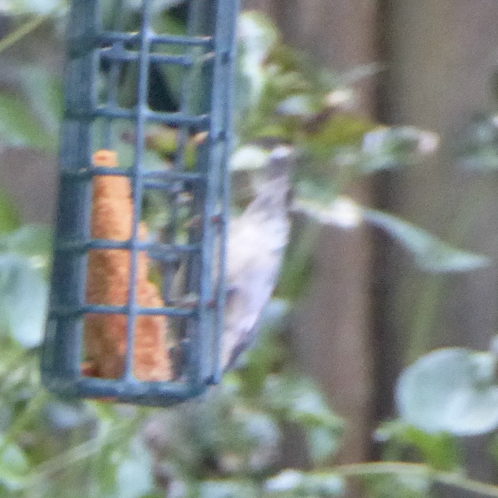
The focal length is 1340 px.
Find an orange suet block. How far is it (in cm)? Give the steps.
Pixel: (118, 288)
Opposite edges: (104, 150), (140, 379)
Apparent size = sqrt((140 - 104)^2 + (379 - 150)^2) = 232 px
Actual size ≈ 8.7 cm
Distance from the camera = focal length * actual size / apparent size = 1340 * 8.7 / 232 = 50.2 cm
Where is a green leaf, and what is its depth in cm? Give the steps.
Pixel: (426, 246)
Opposite edges: (362, 213), (485, 266)
Apparent size = sqrt((485 - 362)^2 + (266 - 213)^2) = 134 px
Actual size ≈ 7.1 cm
Distance from the camera = focal length * actual size / apparent size = 1340 * 7.1 / 134 = 71.0 cm
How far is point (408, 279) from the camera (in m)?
0.839
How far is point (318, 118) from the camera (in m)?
0.725
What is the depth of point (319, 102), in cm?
72.5
